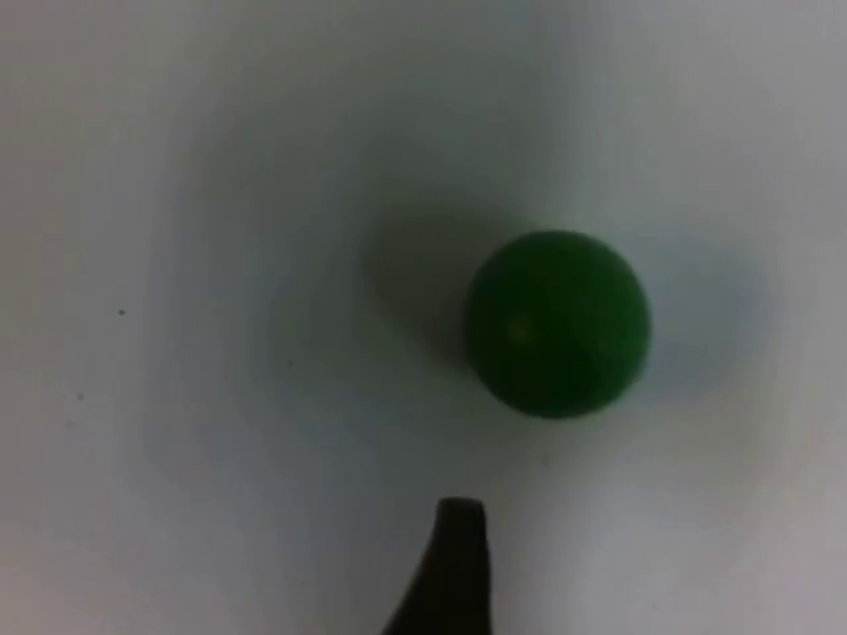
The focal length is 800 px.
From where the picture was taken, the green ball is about 17.0 cm away.
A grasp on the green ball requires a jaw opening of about 4.1 cm.
